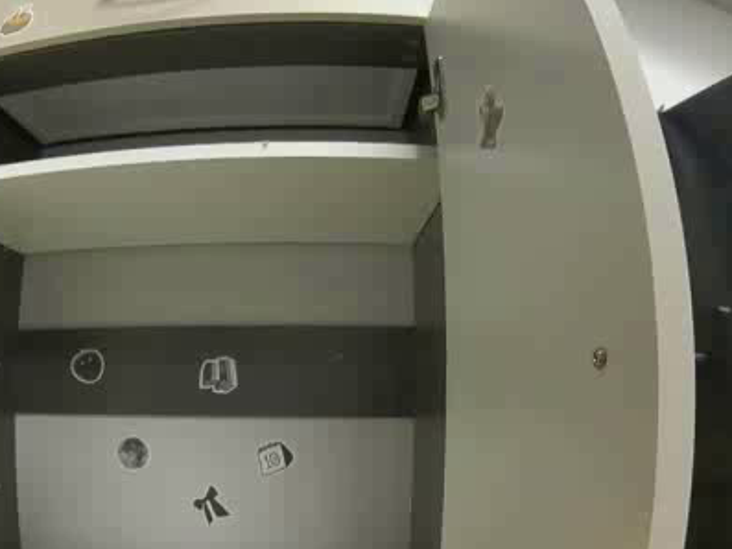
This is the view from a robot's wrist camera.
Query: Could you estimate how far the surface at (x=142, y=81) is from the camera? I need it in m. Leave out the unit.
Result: 0.577
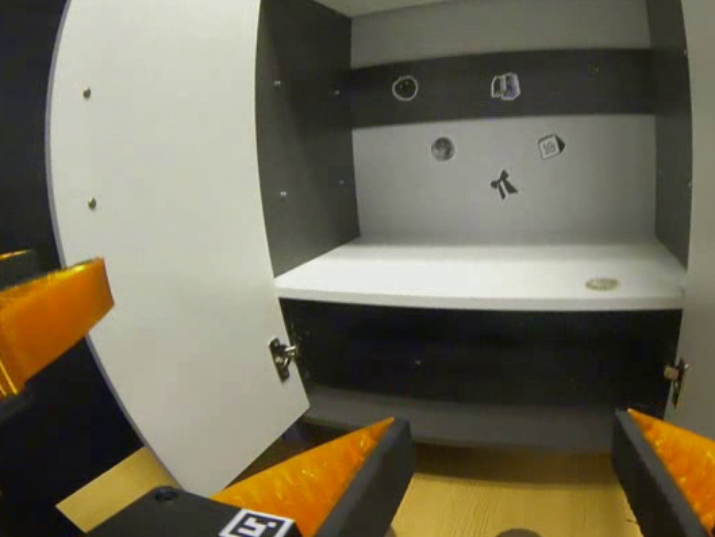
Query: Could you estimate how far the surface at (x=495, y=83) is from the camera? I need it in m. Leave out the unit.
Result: 0.597
